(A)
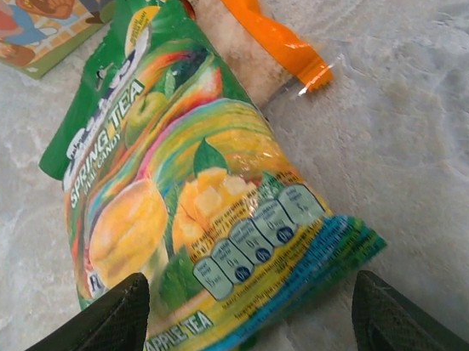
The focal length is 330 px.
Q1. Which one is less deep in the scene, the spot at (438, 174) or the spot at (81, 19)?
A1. the spot at (438, 174)

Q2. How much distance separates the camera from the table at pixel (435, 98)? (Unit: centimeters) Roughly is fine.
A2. 10 cm

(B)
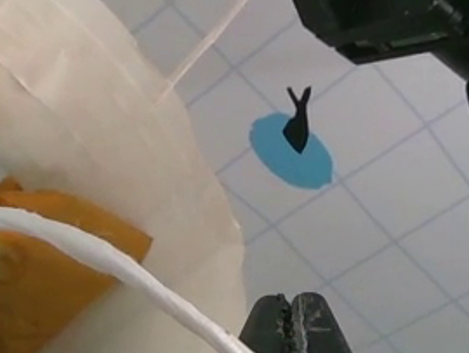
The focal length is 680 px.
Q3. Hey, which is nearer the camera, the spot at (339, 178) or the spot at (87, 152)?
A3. the spot at (87, 152)

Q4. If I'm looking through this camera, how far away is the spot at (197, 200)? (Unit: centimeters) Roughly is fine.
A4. 29 cm

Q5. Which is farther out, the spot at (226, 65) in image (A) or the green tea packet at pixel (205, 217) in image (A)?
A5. the spot at (226, 65) in image (A)

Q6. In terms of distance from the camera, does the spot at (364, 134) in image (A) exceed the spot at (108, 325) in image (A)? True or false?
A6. true

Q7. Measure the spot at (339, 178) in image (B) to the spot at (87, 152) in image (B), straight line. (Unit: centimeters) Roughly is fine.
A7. 31 cm

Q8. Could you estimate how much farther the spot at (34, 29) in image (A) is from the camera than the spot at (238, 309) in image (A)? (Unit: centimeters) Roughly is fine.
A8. 15 cm

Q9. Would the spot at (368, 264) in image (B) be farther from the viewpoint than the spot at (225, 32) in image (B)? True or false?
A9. true

